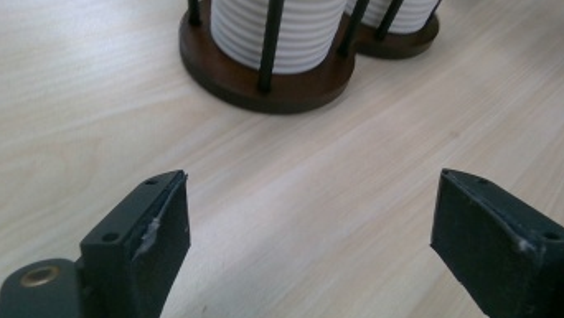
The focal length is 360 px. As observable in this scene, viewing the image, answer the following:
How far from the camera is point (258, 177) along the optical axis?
170 mm

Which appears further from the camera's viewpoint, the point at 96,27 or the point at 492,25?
the point at 492,25

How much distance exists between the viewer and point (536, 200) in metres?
0.20

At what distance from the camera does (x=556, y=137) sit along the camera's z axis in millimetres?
241

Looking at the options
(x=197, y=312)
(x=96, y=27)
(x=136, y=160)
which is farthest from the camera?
(x=96, y=27)

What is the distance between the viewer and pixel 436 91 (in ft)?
0.79

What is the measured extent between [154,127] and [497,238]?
5.93 inches

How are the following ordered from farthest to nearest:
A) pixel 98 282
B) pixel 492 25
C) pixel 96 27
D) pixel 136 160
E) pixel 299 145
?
pixel 492 25
pixel 96 27
pixel 299 145
pixel 136 160
pixel 98 282

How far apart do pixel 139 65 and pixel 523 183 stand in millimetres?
229

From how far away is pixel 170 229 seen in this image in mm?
85

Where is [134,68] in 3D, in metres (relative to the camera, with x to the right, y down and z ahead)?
(-0.081, -0.050, 0.197)

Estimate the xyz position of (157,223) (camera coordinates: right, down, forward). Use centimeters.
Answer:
(-2.7, 1.4, 7.7)

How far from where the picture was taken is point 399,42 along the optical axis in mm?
247

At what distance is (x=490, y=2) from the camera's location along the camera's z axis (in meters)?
0.35

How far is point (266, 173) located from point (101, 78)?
0.10 m

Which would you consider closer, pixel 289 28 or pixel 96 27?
pixel 289 28

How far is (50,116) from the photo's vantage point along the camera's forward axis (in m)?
0.17

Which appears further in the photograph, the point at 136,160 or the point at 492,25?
the point at 492,25

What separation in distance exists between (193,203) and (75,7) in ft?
0.51

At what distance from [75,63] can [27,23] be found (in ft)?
0.14

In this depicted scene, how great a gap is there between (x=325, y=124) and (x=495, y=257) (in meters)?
0.13

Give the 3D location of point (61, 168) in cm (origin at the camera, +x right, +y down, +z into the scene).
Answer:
(-9.5, 0.4, 15.1)

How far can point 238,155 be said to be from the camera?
0.17 metres
